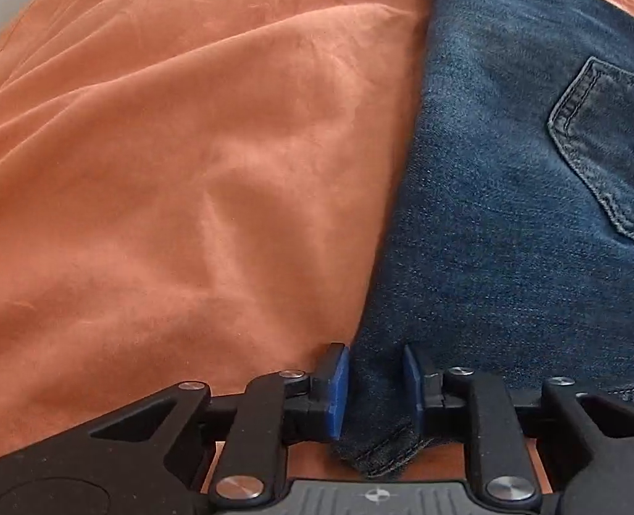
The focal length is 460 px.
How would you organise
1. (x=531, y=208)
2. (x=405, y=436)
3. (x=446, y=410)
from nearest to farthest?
(x=446, y=410), (x=405, y=436), (x=531, y=208)

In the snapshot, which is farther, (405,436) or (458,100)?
(458,100)

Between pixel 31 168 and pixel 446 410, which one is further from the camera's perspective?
pixel 31 168

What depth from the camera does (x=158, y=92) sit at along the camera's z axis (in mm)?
150

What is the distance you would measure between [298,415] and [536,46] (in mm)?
199

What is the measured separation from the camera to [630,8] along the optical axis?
11.68 inches

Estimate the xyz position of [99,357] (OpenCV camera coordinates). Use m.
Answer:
(-0.062, 0.028, 0.117)

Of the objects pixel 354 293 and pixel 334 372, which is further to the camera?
pixel 354 293

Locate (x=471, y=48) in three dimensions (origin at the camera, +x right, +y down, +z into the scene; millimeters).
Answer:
(68, -95, 184)

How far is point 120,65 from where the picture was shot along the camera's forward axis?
0.157 m

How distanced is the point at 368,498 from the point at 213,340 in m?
0.076

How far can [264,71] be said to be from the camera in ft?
0.545

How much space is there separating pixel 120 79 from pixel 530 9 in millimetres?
203

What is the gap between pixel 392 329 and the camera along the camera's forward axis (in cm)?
13.6

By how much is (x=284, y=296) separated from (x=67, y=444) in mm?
79

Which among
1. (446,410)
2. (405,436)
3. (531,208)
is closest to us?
(446,410)

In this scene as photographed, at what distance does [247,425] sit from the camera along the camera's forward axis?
0.264 ft

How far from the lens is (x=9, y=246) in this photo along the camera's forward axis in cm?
12.7

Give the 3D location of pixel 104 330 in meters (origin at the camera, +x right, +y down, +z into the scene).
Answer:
(-0.061, 0.021, 0.120)

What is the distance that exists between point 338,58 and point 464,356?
0.419 ft

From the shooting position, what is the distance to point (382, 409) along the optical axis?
12.4 centimetres

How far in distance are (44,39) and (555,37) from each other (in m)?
0.263

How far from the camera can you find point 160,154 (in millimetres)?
147
